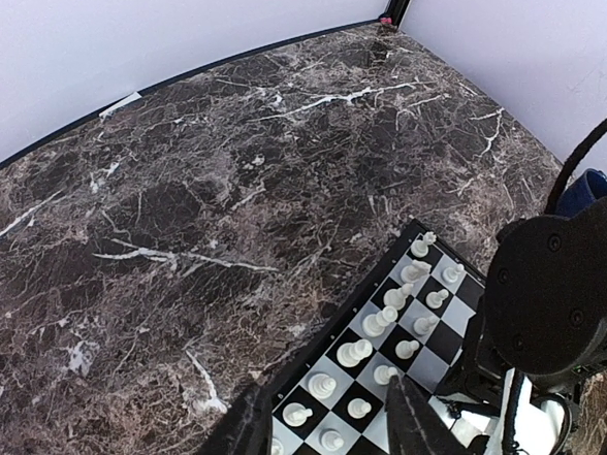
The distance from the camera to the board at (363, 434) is 23.2 centimetres.
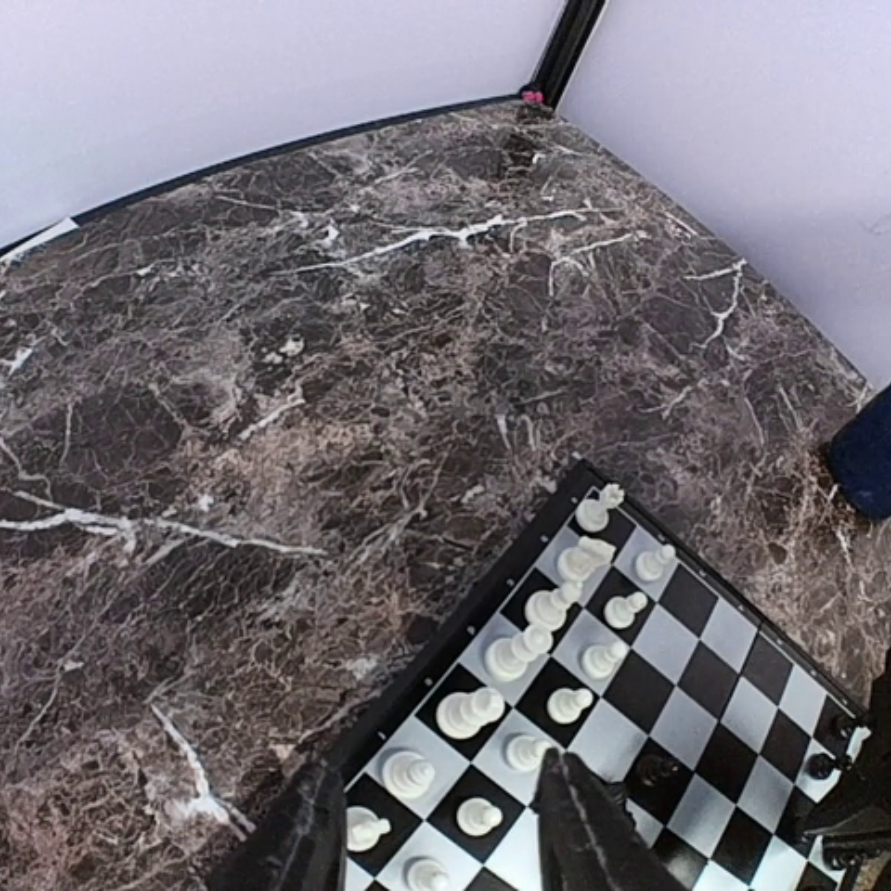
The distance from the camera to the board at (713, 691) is 28.8 centimetres.
